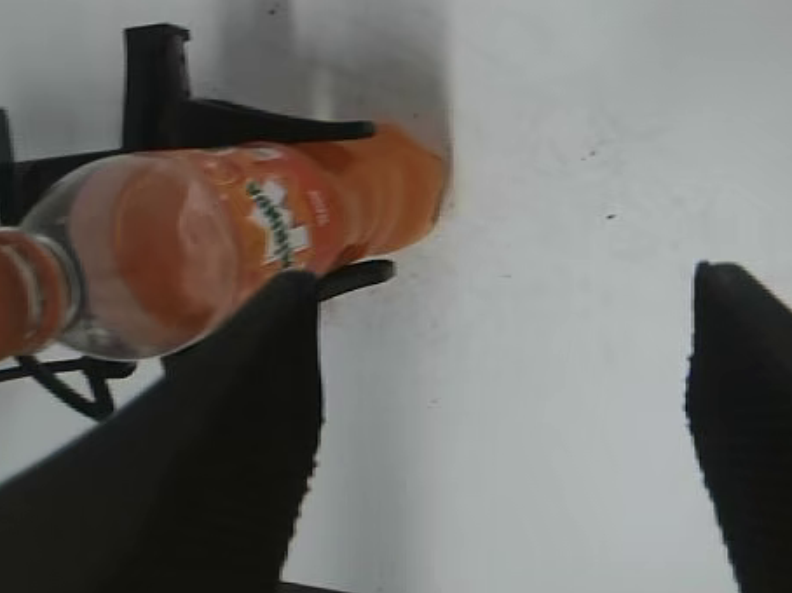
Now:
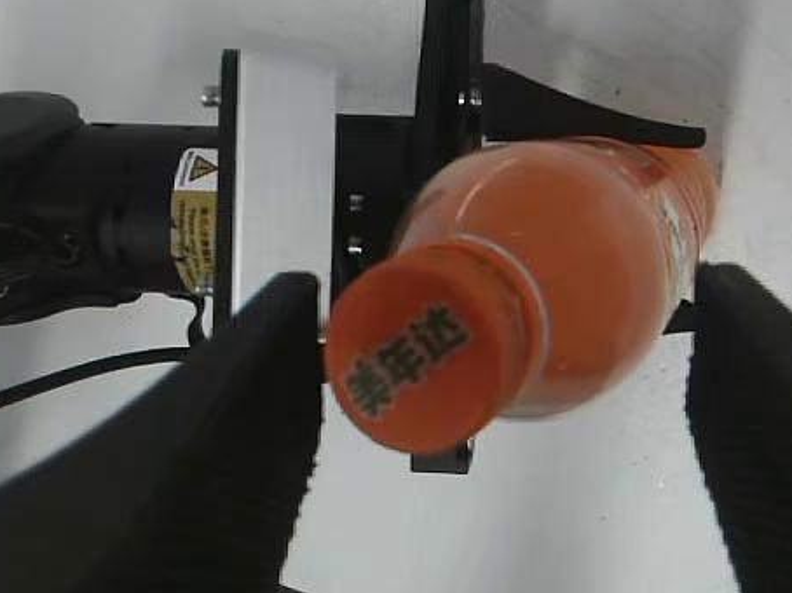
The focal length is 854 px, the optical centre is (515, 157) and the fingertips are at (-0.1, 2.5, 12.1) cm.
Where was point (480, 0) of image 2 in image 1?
[175, 47]
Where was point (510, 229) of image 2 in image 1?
[58, 219]
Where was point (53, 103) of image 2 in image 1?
out of view
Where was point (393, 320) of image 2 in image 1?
out of view
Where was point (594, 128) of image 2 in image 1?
[255, 133]
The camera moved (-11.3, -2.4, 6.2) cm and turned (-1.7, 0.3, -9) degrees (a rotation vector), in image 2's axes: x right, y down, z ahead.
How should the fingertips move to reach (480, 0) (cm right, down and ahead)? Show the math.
In image 1: (175, 47)
Lens distortion: small
Without the rotation = (175, 47) rotated by (1.7, -0.3, 9) degrees = (192, -32)
Shift in x = 192 - 480 = -288 px
Pixels from centre = 192 - 515 = -323 px
Depth = (focal length × move right - pixels from centre × move ahead) / shift = (854 × (-11.3) - (-323) × 6.2) / (-288) = (-9650.2 - (-2002.6)) / (-288) = -7647.6 / (-288) = 26.6 cm
Right of the camera = (x - centre x) × depth / focal length = (480 - 515) × 26.6 / 854 = -1.1 cm
Down from the camera = (y - centre y) × depth / focal length = (0 - 157) × 26.6 / 854 = -4.9 cm
Offset = (right, down, depth) - fingertips = (-1.1, -4.9, 26.6) - (-0.1, 2.5, 12.1) = (-1.0, -7.4, 14.5) cm
If I closed now, would that point be between the fingertips? no
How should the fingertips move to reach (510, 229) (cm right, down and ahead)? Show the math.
In image 1: (58, 219)
Lens distortion: small
Without the rotation = (58, 219) rotated by (1.7, -0.3, 9) degrees = (50, 121)
Shift in x = 50 - 510 = -460 px
Pixels from centre = 50 - 515 = -465 px
Depth = (focal length × move right - pixels from centre × move ahead) / shift = (854 × (-11.3) - (-465) × 6.2) / (-460) = (-9650.2 - (-2883)) / (-460) = -6767.2 / (-460) = 14.7 cm
Right of the camera = (x - centre x) × depth / focal length = (510 - 515) × 14.7 / 854 = -0.1 cm
Down from the camera = (y - centre y) × depth / focal length = (229 - 157) × 14.7 / 854 = 1.2 cm
Offset = (right, down, depth) - fingertips = (-0.1, 1.2, 14.7) - (-0.1, 2.5, 12.1) = (0.0, -1.3, 2.6) cm
If I closed now, would that point be between the fingertips? no
